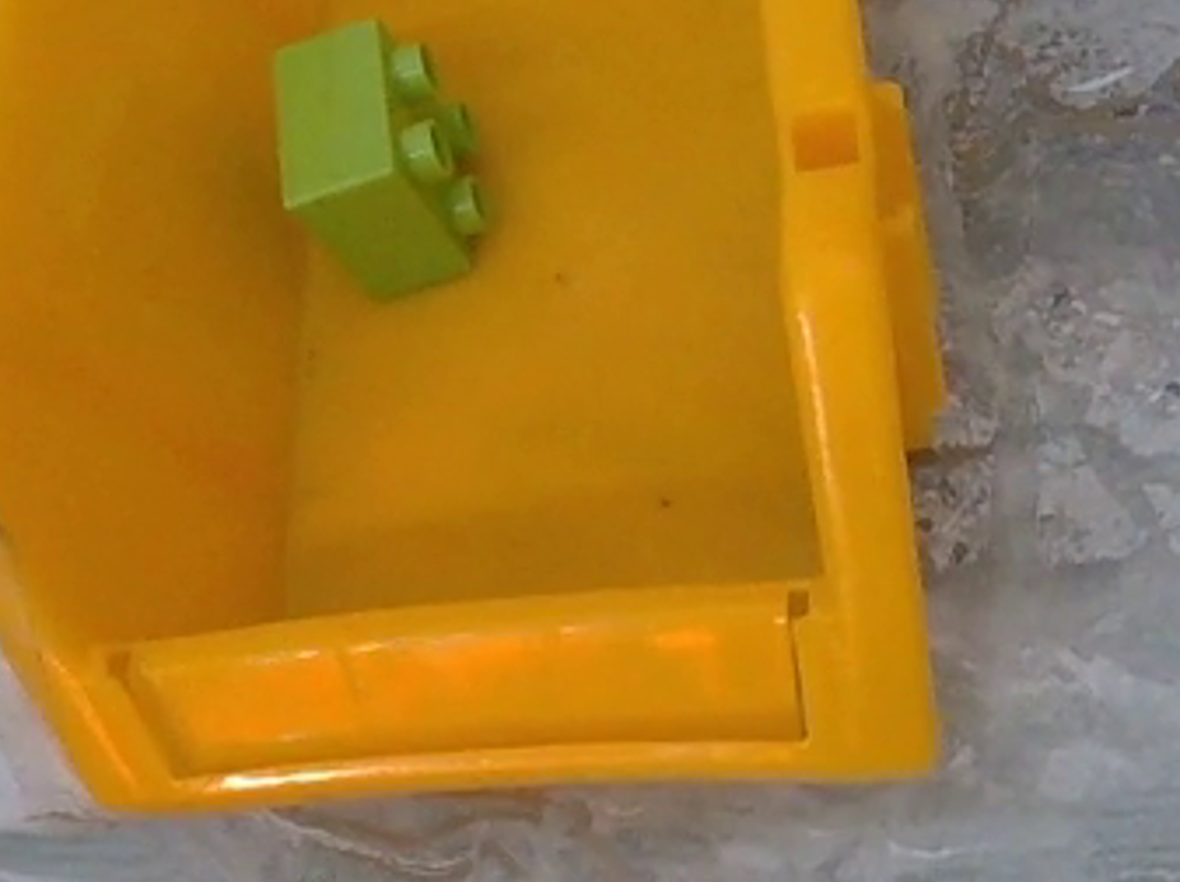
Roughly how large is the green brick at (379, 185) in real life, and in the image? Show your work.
Actual size: about 4.3 cm
Edges: (353, 26), (398, 295)
Apparent size = sqrt((398 - 353)^2 + (295 - 26)^2) = 273 px
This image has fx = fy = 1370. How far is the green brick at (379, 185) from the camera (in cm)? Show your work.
Distance = focal length * actual size / apparent size = 1370 * 4.3 / 273 = 21.6 cm
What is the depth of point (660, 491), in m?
0.215
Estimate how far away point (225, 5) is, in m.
0.230
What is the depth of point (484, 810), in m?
0.214
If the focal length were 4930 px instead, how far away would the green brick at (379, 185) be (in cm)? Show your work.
Distance = focal length * actual size / apparent size = 4930 * 4.3 / 273 = 77.7 cm
